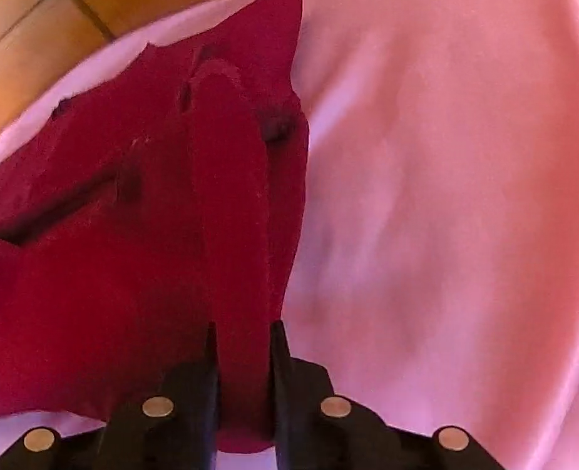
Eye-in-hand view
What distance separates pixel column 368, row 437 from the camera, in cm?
Pixel column 368, row 437 is at a depth of 6.9cm.
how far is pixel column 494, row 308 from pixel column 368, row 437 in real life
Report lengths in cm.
The direct distance between pixel column 368, row 437 and pixel column 494, row 308 works out to 8.2cm.
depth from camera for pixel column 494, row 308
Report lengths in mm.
From the viewpoint of this photo, pixel column 494, row 308 is 125mm away.
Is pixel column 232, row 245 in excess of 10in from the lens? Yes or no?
No.
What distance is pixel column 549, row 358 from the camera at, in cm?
Seen from the camera, pixel column 549, row 358 lies at a depth of 10.7cm.
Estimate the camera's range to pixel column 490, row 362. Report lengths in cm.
Along the camera's viewing axis, pixel column 490, row 362 is 11.6cm out.
